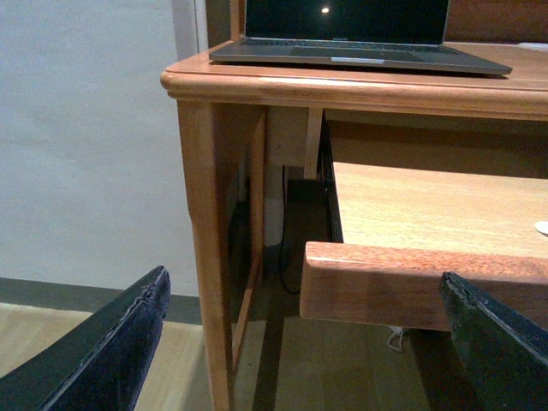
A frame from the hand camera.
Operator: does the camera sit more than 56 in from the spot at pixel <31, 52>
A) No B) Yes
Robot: A
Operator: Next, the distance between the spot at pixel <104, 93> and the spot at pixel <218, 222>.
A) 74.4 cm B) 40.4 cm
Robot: B
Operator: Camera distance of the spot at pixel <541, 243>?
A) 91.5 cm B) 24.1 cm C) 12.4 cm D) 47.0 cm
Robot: B
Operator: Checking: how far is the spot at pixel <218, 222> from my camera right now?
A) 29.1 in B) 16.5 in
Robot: B
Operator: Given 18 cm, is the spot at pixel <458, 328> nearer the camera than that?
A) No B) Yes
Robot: B
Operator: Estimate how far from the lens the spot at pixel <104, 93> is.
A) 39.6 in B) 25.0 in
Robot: B
